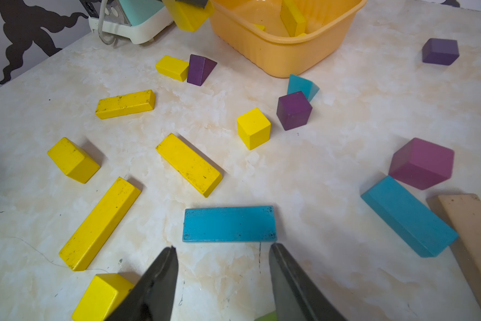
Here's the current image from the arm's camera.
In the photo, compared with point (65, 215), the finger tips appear lower.
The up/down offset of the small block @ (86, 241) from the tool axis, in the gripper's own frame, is 0.075 meters down.
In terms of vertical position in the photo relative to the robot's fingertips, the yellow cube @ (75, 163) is further up.
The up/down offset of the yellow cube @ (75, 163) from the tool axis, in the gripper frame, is 0.024 meters down.
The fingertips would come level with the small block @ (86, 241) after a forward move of 0.067 meters.
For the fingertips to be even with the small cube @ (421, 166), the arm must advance 0.078 meters.
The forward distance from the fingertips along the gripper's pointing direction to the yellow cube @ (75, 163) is 0.130 meters.
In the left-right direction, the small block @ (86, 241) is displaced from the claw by 0.144 meters left.
